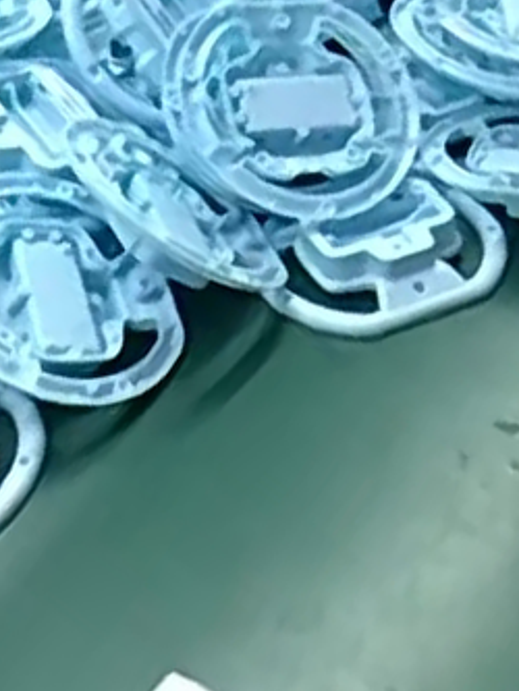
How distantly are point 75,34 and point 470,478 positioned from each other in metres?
0.28

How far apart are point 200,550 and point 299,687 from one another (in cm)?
6.7

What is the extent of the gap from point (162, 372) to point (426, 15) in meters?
0.23

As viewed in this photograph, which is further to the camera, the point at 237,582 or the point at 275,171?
the point at 275,171

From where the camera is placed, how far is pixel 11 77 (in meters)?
0.57

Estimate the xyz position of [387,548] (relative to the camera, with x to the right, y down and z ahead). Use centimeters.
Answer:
(4.2, 6.5, 43.9)

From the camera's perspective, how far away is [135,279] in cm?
53.8

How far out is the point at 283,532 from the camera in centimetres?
45.4

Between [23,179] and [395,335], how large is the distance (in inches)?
6.52

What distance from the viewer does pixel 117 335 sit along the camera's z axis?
52.1 cm

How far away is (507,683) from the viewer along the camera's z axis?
1.328 ft

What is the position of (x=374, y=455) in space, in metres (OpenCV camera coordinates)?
(0.041, 0.038, 0.476)

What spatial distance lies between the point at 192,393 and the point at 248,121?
0.12 meters

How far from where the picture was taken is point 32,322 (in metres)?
0.51

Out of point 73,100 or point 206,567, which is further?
point 73,100

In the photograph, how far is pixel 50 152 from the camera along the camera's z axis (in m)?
0.56

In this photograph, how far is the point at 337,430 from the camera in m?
0.49

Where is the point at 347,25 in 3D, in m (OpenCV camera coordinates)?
(0.040, -0.144, 0.581)

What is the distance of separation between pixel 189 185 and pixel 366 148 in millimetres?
79

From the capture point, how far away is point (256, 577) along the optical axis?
440mm
